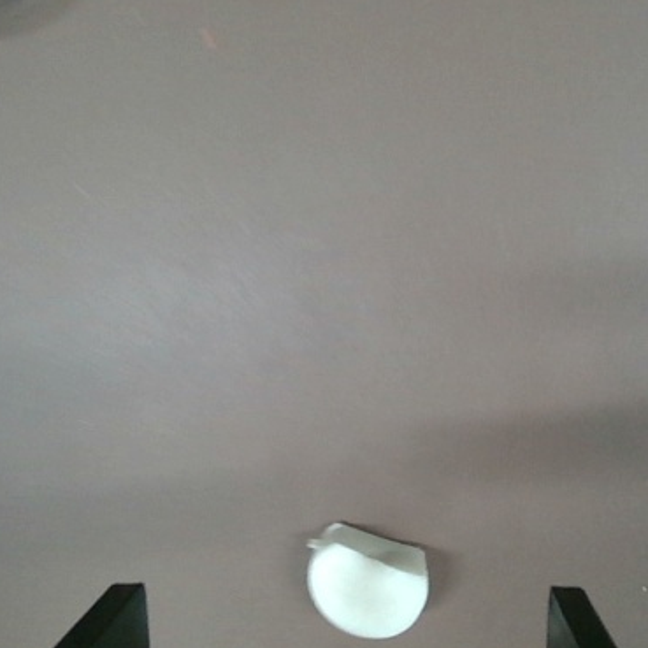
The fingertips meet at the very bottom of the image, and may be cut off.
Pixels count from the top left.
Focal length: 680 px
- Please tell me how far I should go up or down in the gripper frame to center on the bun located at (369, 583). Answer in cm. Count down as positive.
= 5.9
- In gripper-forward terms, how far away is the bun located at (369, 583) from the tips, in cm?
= 16.9
